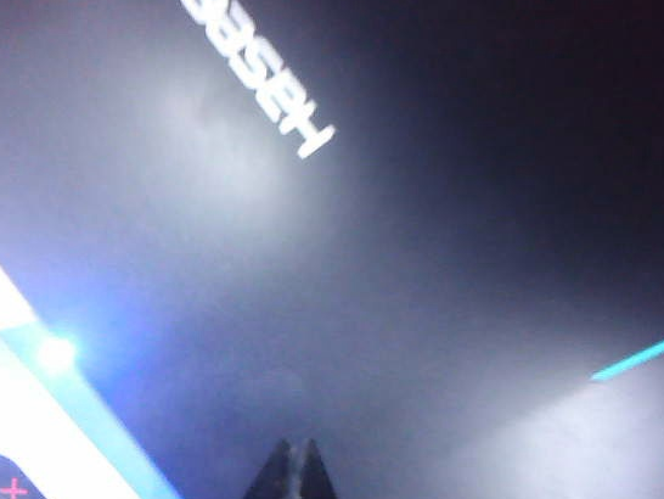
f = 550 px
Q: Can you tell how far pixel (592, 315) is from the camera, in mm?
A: 194
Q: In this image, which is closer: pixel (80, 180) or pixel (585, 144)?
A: pixel (585, 144)
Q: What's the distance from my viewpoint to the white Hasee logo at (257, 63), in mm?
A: 202
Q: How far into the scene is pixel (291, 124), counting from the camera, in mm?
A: 203
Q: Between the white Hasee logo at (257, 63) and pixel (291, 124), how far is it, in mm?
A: 25
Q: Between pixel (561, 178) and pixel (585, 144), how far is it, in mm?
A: 14
